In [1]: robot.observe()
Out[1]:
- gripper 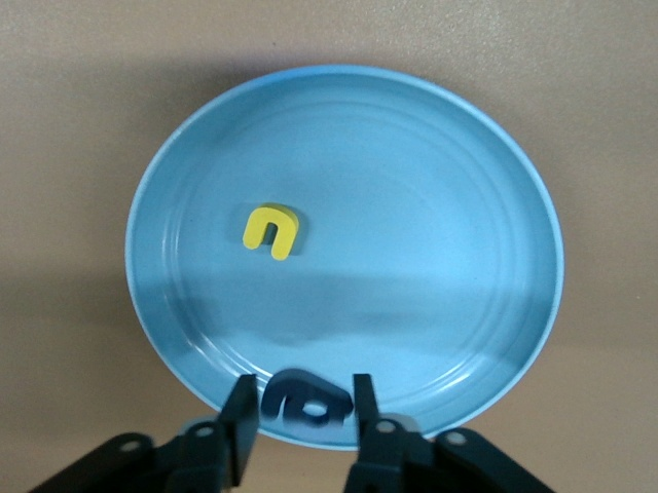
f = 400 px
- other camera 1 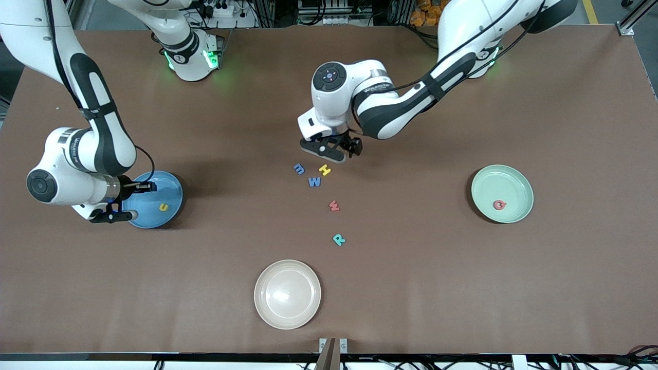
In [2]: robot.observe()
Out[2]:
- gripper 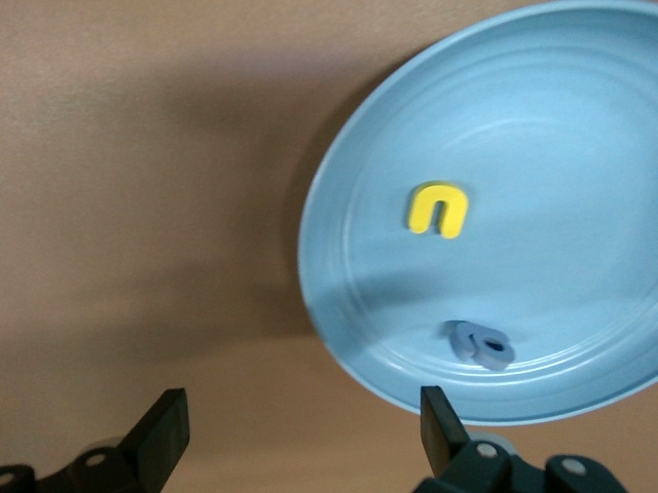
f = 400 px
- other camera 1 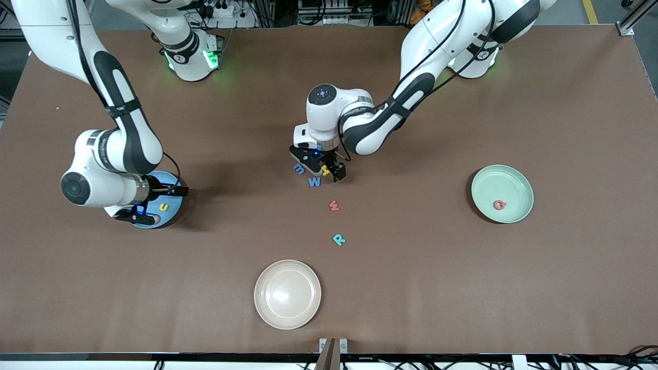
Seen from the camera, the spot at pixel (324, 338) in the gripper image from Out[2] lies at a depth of 19.0 centimeters.
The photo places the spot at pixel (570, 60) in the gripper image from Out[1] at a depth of 15.7 centimeters.
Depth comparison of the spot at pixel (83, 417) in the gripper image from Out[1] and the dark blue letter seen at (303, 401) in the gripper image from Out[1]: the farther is the spot at pixel (83, 417) in the gripper image from Out[1].
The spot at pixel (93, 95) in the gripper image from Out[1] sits 17.7 centimeters from the camera.
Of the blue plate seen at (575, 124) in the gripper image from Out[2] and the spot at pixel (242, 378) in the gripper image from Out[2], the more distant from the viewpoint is the spot at pixel (242, 378) in the gripper image from Out[2].
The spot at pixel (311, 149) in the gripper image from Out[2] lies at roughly 17.7 centimeters from the camera.
